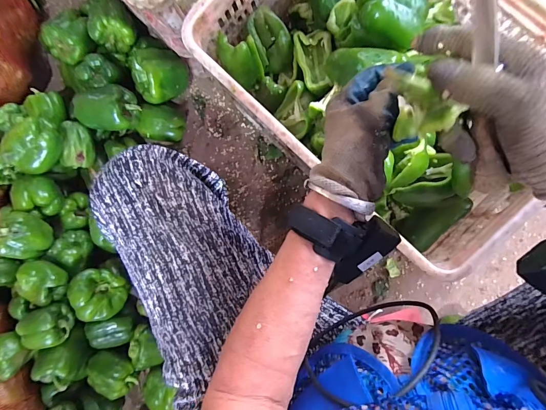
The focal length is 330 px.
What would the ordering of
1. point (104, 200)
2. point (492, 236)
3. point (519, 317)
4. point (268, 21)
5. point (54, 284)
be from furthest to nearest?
point (54, 284), point (268, 21), point (492, 236), point (104, 200), point (519, 317)

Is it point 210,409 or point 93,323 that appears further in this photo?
point 93,323

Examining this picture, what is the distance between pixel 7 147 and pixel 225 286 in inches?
21.94

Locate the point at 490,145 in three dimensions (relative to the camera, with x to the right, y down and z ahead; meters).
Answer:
(0.157, -0.043, 0.239)

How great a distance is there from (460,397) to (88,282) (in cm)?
64.6

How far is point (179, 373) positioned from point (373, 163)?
0.287 m

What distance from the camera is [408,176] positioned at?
16.82 inches

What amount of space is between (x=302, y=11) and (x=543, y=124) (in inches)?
20.67

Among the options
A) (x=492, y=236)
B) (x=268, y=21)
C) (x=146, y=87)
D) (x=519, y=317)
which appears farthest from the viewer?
(x=146, y=87)

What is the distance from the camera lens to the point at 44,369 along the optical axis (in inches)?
24.85

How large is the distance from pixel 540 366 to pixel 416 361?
115 millimetres

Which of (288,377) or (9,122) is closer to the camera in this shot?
(288,377)

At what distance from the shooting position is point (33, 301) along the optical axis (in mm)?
635

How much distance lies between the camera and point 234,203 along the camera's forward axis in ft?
2.485

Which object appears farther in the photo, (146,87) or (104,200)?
(146,87)

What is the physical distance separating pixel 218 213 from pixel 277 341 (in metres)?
0.190

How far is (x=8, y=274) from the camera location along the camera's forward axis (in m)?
0.692

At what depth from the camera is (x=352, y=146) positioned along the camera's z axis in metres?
0.267

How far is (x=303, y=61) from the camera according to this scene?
552 millimetres

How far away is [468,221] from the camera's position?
51.3 centimetres

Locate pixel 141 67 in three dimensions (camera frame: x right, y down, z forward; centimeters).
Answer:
(-26.7, -27.8, 66.9)

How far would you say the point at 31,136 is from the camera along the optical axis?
0.612m

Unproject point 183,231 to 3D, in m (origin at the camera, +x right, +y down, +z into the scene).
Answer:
(-0.101, 0.030, 0.373)
